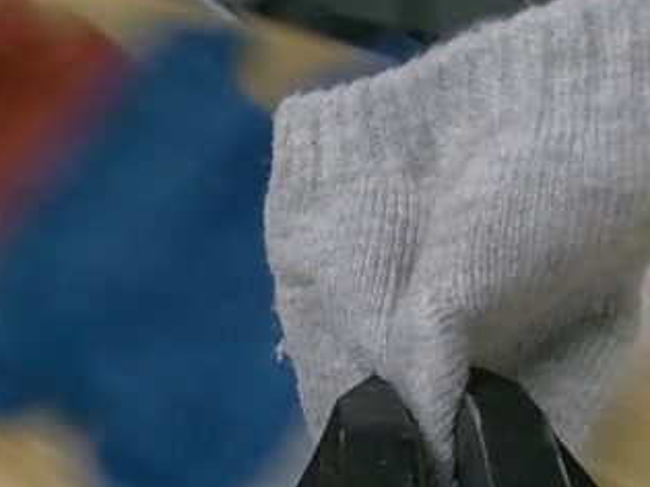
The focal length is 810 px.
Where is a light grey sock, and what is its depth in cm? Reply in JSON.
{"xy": [473, 201], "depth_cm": 9.1}
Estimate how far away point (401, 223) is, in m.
0.10
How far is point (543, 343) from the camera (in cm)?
10.2
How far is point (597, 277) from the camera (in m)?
0.10
